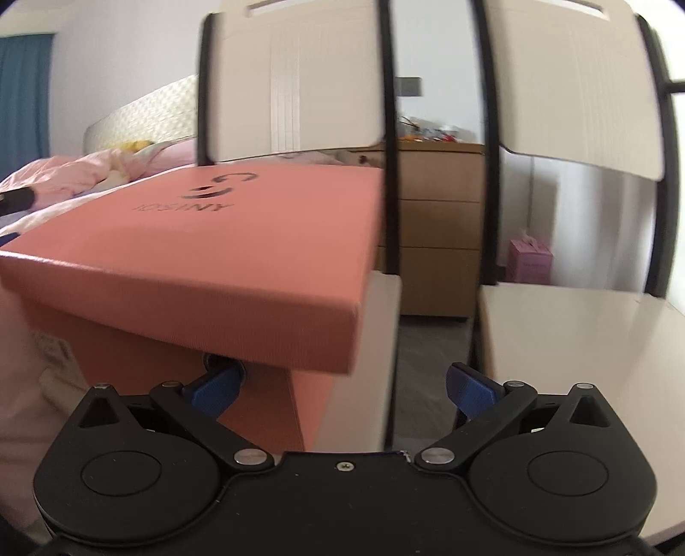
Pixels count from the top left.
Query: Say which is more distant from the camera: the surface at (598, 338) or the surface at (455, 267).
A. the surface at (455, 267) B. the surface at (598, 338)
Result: A
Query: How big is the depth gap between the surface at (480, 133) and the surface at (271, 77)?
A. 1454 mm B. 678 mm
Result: B
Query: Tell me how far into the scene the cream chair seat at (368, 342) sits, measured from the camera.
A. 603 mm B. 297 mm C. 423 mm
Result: B
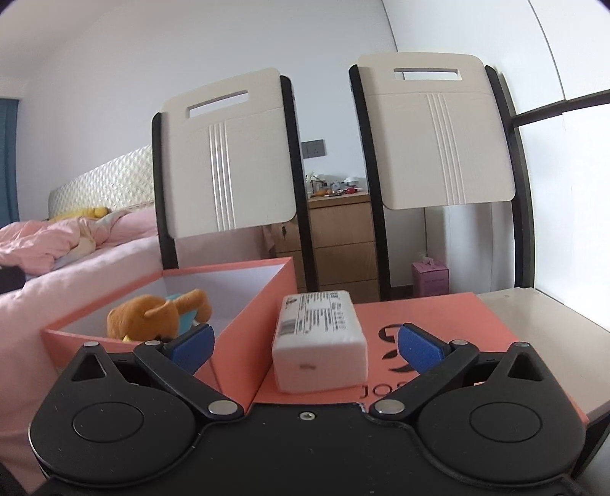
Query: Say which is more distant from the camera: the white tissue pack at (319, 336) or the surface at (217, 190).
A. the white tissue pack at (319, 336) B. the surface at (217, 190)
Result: B
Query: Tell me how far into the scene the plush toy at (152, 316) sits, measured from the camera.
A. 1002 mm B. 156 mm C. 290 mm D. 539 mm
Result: C
